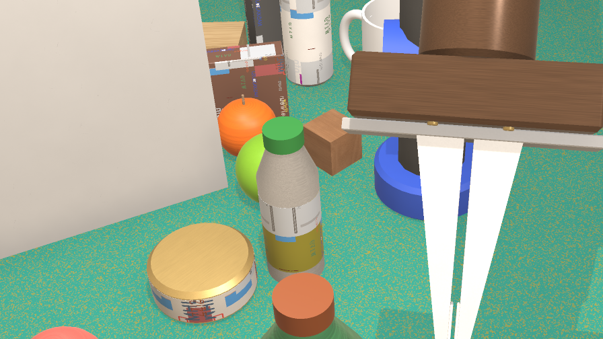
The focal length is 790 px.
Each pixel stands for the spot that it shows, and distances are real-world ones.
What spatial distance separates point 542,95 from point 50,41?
0.390 meters

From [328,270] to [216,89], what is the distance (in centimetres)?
23.2

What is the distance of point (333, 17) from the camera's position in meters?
0.996

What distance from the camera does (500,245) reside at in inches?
25.91

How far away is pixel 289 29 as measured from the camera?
831mm

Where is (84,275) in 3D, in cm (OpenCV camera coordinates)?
(-18.2, 8.9, 66.3)

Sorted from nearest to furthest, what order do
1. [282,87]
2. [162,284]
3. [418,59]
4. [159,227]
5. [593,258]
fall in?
[418,59] < [162,284] < [593,258] < [159,227] < [282,87]

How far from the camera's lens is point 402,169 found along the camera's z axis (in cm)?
69.0

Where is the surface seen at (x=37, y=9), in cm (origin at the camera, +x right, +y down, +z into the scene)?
(-19.3, -11.7, 57.8)

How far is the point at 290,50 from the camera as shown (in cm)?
84.9

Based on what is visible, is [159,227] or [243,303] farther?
[159,227]

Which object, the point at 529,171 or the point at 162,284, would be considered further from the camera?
the point at 529,171

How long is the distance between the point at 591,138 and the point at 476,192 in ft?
0.184

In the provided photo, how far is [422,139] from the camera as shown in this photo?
0.373 metres

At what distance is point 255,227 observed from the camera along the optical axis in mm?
697

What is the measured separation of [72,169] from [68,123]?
4.5 centimetres

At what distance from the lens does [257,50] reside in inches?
30.43

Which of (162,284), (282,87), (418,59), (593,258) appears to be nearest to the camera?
(418,59)

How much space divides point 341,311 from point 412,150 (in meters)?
0.153

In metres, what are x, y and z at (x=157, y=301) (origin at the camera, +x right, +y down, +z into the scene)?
(-0.113, 0.103, 0.618)

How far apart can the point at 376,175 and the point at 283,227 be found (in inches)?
5.35

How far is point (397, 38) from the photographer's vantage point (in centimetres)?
61.6
